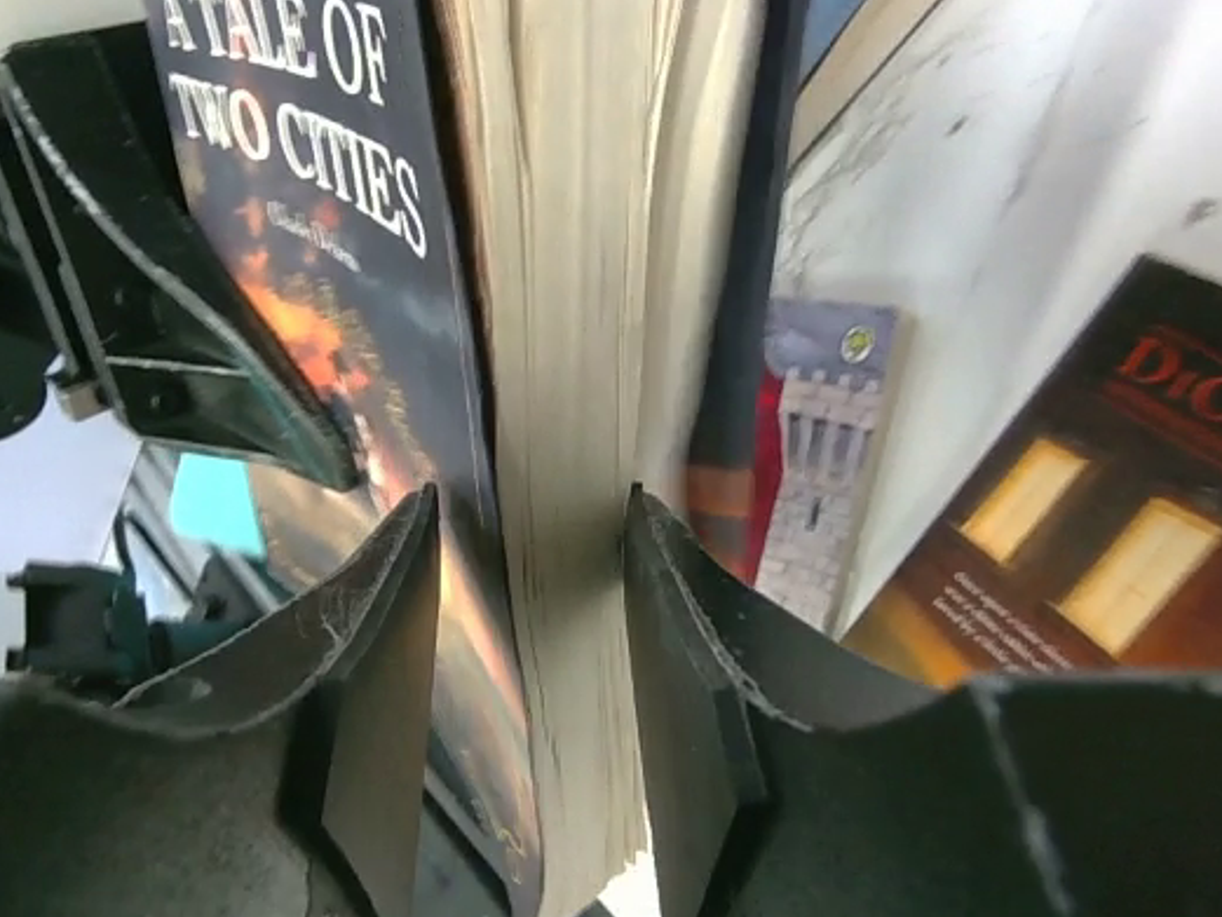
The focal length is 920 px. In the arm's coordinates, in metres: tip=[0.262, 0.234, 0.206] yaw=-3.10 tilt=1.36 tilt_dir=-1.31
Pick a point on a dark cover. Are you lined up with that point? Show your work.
Dark cover: pixel (1124, 531)
Going straight down, the gripper lands at: (532, 514)
Gap right in the picture: about 0.046 m
Gap up in the picture: about 0.017 m
Picture right, in the arm's axes = (cos(yaw), sin(yaw)) = (cos(-3.10), sin(-3.10)) = (-0.999, -0.042)
Picture up, in the arm's axes = (-sin(yaw), cos(yaw)) = (0.042, -0.999)
Move = gap right * picture right + gap up * picture up = 0.046 * (-0.999, -0.042) + 0.017 * (0.042, -0.999) = (-0.045, -0.019) m
New position = tip + move = (0.262, 0.234) + (-0.045, -0.019) = (0.217, 0.215) m
Length of the move = sqrt((-0.045)^2 + (-0.019)^2) = 0.049 m
Lined up (within 0.02 m)? 0.049 >= 0.02, so no
